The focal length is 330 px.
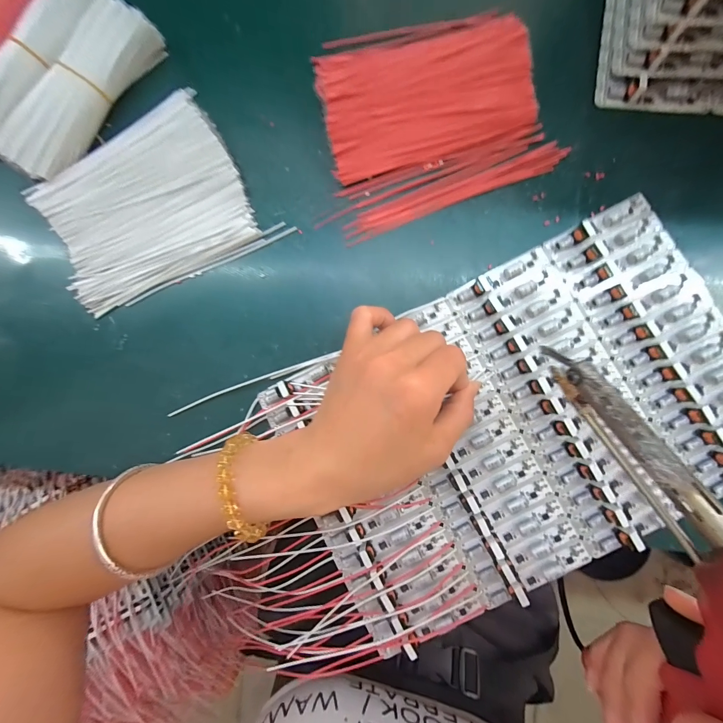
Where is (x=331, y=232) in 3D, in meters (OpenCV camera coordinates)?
(-0.022, -0.096, 0.246)

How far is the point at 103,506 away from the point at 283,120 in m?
0.30

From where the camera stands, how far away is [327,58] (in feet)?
0.84

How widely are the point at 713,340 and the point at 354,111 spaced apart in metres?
0.29

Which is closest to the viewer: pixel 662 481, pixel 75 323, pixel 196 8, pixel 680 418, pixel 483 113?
pixel 662 481

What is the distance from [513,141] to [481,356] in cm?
15.7

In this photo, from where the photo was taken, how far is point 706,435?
20.5cm

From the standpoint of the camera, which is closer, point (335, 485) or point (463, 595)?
point (335, 485)

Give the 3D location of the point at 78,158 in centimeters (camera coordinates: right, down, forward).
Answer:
(-22.3, -16.0, 26.1)

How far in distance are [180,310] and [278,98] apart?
0.20 m

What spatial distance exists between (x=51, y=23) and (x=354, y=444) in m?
0.38

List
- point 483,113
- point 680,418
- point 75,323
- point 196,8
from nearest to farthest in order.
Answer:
point 680,418 < point 483,113 < point 75,323 < point 196,8

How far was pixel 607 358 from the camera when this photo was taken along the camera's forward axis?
0.22 m

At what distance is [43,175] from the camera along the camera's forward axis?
0.25 metres

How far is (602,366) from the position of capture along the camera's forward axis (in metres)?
0.22

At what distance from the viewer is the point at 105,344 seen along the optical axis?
0.857 feet

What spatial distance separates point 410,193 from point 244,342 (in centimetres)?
16.6

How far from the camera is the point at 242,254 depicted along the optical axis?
9.89 inches

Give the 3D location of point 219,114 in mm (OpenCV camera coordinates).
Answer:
(-114, -198, 266)

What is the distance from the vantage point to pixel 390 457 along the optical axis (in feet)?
0.53

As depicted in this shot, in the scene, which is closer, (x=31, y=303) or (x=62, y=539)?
(x=62, y=539)

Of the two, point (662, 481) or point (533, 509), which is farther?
point (533, 509)

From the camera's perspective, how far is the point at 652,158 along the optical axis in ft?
0.76
